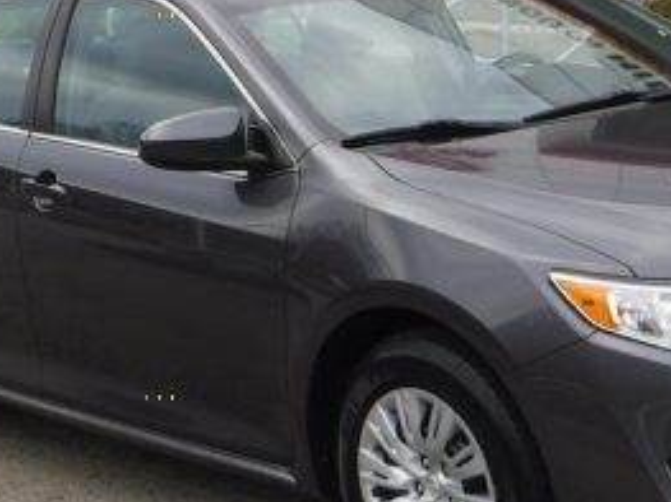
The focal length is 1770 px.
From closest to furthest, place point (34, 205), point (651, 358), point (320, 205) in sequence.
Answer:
point (651, 358), point (320, 205), point (34, 205)

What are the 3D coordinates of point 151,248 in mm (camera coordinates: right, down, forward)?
(-492, -9, 4802)

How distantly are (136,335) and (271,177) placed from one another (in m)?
0.68

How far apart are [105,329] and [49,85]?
0.84 m

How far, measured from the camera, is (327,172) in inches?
174

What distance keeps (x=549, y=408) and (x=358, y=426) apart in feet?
2.07

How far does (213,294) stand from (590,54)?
1.40m

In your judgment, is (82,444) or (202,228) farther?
(82,444)

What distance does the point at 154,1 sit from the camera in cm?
517

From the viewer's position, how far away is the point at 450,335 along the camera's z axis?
404cm

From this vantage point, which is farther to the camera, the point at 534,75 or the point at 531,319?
the point at 534,75

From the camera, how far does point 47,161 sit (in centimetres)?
523

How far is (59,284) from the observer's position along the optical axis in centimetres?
516

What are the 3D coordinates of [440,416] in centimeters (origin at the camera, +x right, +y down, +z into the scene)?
(24, 38, 407)

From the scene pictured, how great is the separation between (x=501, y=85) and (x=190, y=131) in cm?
93

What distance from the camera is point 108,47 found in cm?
529

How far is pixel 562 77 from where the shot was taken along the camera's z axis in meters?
4.99

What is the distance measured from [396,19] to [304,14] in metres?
0.26

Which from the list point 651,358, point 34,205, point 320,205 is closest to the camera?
point 651,358

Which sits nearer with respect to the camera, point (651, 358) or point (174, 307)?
point (651, 358)

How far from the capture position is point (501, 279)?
12.8 ft

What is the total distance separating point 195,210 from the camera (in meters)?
4.68

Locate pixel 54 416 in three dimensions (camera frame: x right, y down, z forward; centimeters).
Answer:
(-83, 49, 536)
